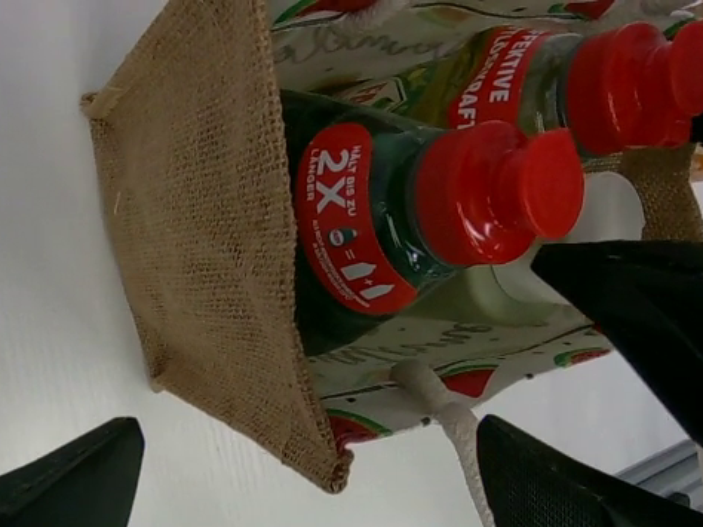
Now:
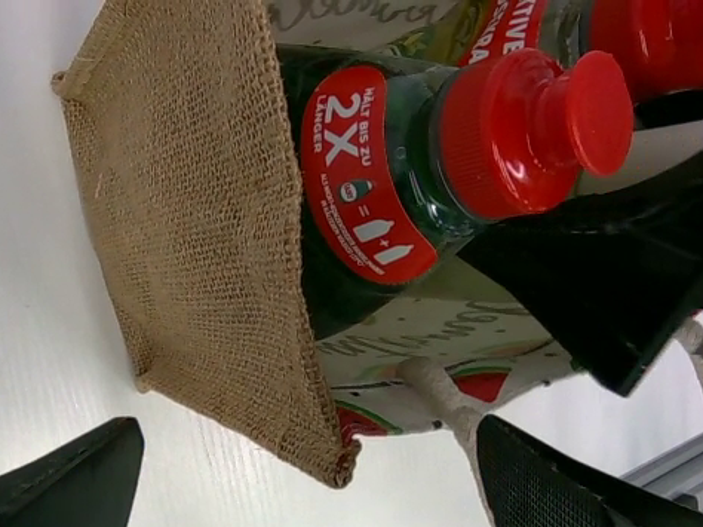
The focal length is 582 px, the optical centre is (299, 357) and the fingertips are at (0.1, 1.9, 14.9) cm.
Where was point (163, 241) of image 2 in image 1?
[174, 261]
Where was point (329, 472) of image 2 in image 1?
[327, 480]
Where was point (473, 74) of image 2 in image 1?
[444, 143]
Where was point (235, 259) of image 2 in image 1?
[237, 284]
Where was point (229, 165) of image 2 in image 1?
[233, 203]
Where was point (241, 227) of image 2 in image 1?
[241, 260]
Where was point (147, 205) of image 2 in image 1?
[160, 228]
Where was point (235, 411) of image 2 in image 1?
[243, 417]
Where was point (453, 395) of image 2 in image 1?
[440, 393]
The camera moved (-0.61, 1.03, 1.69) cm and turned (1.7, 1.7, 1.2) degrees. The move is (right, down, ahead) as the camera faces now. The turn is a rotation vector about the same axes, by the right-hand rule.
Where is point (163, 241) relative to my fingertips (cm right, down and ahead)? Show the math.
Match in image 1: (174, 261)
Lens distortion: small
Corrected for the turn = (174, 261) rotated by (-1.7, -1.7, -1.2) degrees = (155, 281)
Shift in y = 281 - 241 = 40 px
Pixels from centre = 281 - 357 = -76 px
Depth = (focal length * move down - pixels from centre * move ahead) / shift = (582 * 1.03 - (-76) * 1.69) / 40 = (599.46 - (-128.44)) / 40 = 727.9 / 40 = 18.2 cm
Right of the camera = (x - centre x) * depth / focal length = (163 - 299) * 18.2 / 582 = -4.3 cm
Down from the camera = (y - centre y) * depth / focal length = (241 - 357) * 18.2 / 582 = -3.6 cm
From the fingertips = (right, down, depth) - fingertips = (-4.3, -3.6, 18.2) - (0.1, 1.9, 14.9) = (-4.4, -5.5, 3.3) cm
Would the fingertips close on that exact spot? no
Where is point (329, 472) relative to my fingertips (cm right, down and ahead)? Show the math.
Match in image 1: (327, 480)
Lens distortion: small
Corrected for the turn = (327, 480) rotated by (-1.7, -1.7, -1.2) degrees = (313, 498)
Shift in y = 498 - 472 = 26 px
Pixels from centre = 498 - 357 = 141 px
Depth = (focal length * move down - pixels from centre * move ahead) / shift = (582 * 1.03 - 141 * 1.69) / 26 = (599.46 - 238.29) / 26 = 361.17 / 26 = 13.9 cm
Right of the camera = (x - centre x) * depth / focal length = (329 - 299) * 13.9 / 582 = 0.7 cm
Down from the camera = (y - centre y) * depth / focal length = (472 - 357) * 13.9 / 582 = 2.7 cm
From the fingertips = (right, down, depth) - fingertips = (0.7, 2.7, 13.9) - (0.1, 1.9, 14.9) = (0.6, 0.8, -1.0) cm
Would the fingertips close on that exact spot? yes
